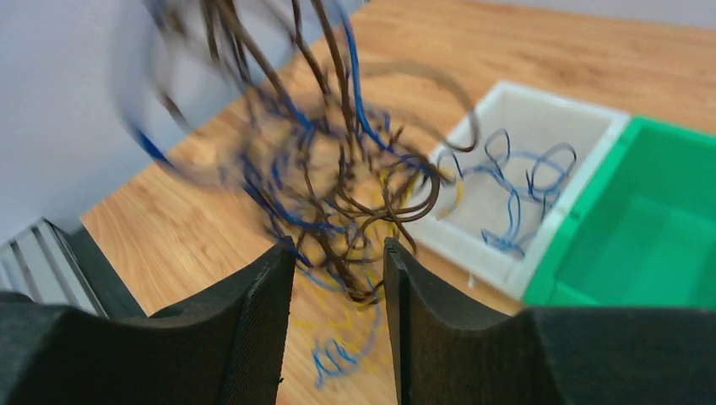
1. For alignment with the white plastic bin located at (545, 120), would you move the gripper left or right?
The white plastic bin located at (545, 120)? right.
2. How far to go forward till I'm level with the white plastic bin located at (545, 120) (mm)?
208 millimeters from the fingertips.
